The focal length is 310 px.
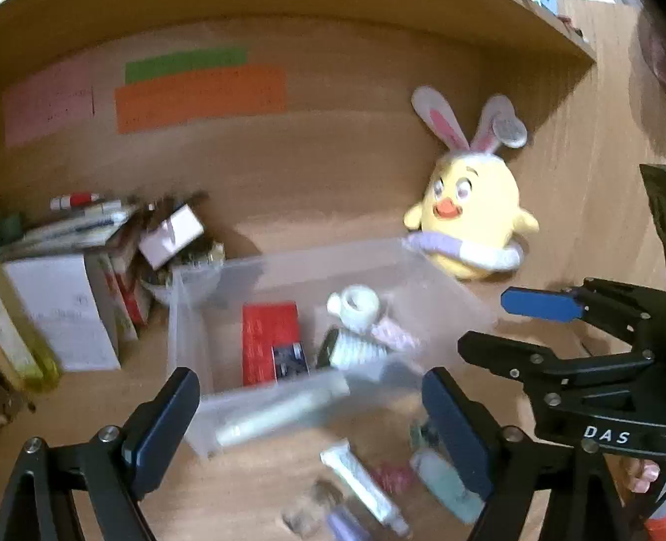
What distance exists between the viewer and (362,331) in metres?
0.289

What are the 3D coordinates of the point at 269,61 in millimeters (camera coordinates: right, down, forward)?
(-70, -254, 299)

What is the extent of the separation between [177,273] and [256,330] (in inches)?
3.74

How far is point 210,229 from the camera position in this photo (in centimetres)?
37.9

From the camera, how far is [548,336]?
0.319m

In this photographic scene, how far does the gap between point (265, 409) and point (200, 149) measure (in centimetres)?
30.4

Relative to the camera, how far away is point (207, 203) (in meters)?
0.362

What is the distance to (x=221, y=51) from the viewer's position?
0.271 meters

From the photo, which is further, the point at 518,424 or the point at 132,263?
the point at 132,263

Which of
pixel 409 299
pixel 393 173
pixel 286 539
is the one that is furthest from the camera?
pixel 393 173

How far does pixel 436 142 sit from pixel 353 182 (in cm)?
15.7

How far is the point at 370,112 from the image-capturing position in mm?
377

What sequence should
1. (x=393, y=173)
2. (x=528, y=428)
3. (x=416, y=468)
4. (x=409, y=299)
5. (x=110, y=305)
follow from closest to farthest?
(x=416, y=468), (x=528, y=428), (x=110, y=305), (x=409, y=299), (x=393, y=173)

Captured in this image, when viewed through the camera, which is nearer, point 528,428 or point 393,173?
point 528,428

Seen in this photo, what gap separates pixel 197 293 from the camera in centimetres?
28.8

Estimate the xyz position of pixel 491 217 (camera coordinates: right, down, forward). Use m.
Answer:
(0.200, -0.069, 0.342)

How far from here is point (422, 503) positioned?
16.5 cm

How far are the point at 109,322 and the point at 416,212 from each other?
44.0cm

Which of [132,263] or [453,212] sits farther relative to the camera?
[453,212]

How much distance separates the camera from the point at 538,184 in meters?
0.351

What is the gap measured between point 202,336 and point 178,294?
0.072 meters

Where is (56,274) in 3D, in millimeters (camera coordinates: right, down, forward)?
(-240, -1, 184)

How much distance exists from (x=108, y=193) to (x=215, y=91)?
183 mm
